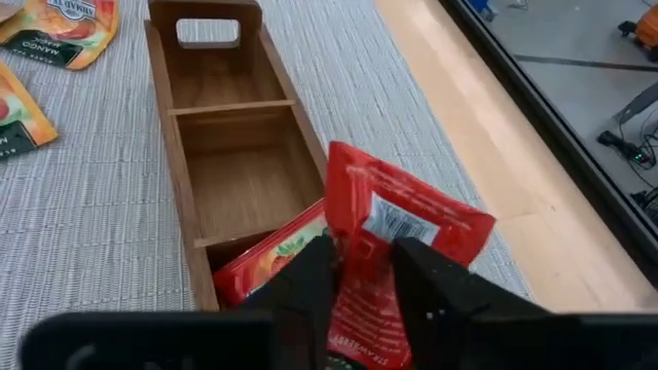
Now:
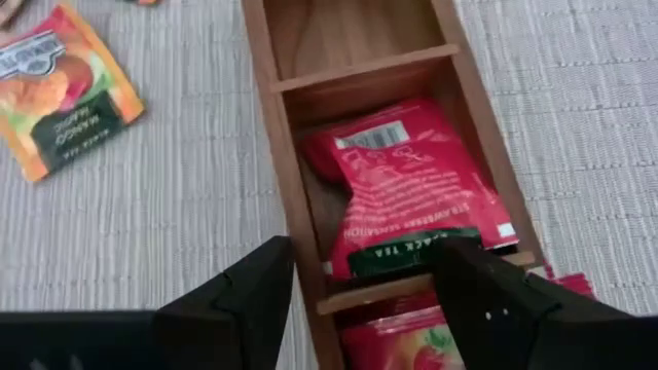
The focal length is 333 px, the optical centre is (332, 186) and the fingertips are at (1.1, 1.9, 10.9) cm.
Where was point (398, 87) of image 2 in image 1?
[260, 129]
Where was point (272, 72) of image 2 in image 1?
[170, 103]
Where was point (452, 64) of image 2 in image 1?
[292, 111]
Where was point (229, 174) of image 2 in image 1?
[134, 186]
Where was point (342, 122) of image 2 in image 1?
[224, 154]
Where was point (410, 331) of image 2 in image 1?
[266, 251]
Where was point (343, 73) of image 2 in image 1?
[222, 108]
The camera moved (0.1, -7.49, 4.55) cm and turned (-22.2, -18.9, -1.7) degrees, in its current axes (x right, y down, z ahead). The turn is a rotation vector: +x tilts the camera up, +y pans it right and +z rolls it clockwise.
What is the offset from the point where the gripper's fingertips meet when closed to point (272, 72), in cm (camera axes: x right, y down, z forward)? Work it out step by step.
In image 1: (170, 103)
Lens distortion: small
With the camera's turn undone = (170, 103) rotated by (22.2, 18.9, 1.7) degrees = (279, -43)
Parallax in y = -43 - 72 = -115 px
Pixels from centre = -43 - 186 = -229 px
Depth = (focal length * move down - pixels from centre * move ahead) / parallax = (333 * (-7.49) - (-229) * 4.55) / (-115) = (-2494.17 - (-1041.95)) / (-115) = -1452.22 / (-115) = 12.6 cm
Right of the camera = (x - centre x) * depth / focal length = (272 - 332) * 12.6 / 333 = -2.3 cm
Down from the camera = (y - centre y) * depth / focal length = (72 - 186) * 12.6 / 333 = -4.3 cm
Offset = (right, down, depth) - fingertips = (-2.3, -4.3, 12.6) - (1.1, 1.9, 10.9) = (-3.4, -6.2, 1.7) cm
Between the fingers? no
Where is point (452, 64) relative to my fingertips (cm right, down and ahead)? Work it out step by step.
In image 1: (292, 111)
Lens distortion: small
With the camera's turn undone = (292, 111) rotated by (22.2, 18.9, 1.7) degrees = (413, -50)
Parallax in y = -50 - 64 = -114 px
Pixels from centre = -50 - 186 = -236 px
Depth = (focal length * move down - pixels from centre * move ahead) / parallax = (333 * (-7.49) - (-236) * 4.55) / (-114) = (-2494.17 - (-1073.8)) / (-114) = -1420.37 / (-114) = 12.5 cm
Right of the camera = (x - centre x) * depth / focal length = (452 - 332) * 12.5 / 333 = 4.5 cm
Down from the camera = (y - centre y) * depth / focal length = (64 - 186) * 12.5 / 333 = -4.6 cm
Offset = (right, down, depth) - fingertips = (4.5, -4.6, 12.5) - (1.1, 1.9, 10.9) = (3.4, -6.5, 1.6) cm
Between the fingers? no
